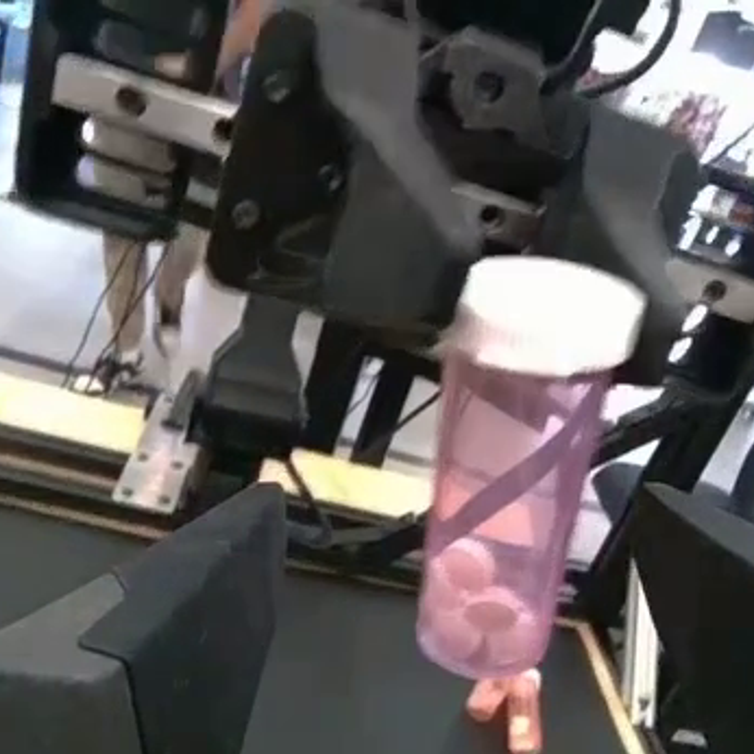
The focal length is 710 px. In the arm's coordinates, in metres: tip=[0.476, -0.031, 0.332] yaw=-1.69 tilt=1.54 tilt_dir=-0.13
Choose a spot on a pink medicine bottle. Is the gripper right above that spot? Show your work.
Pink medicine bottle: pixel (508, 524)
Spot straight below the gripper: (452, 522)
Error right in the picture ≈ 0.006 m
Error up in the picture ≈ -0.007 m
Picture right, in the arm's axes = (cos(yaw), sin(yaw)) = (cos(-1.69), sin(-1.69)) = (-0.119, -0.993)
Picture up, in the arm's axes = (-sin(yaw), cos(yaw)) = (0.993, -0.119)
Move = error right × picture right + error up × picture up = 0.006 × (-0.119, -0.993) + (-0.007) × (0.993, -0.119) = (-0.008, -0.005) m
Target = tip + move = (0.476, -0.031) + (-0.008, -0.005) = (0.468, -0.036) m
Distance to move = √((-0.008)² + (-0.005)²) = 0.009 m
Lined up (within 0.02 m)? 0.009 < 0.02, so yes
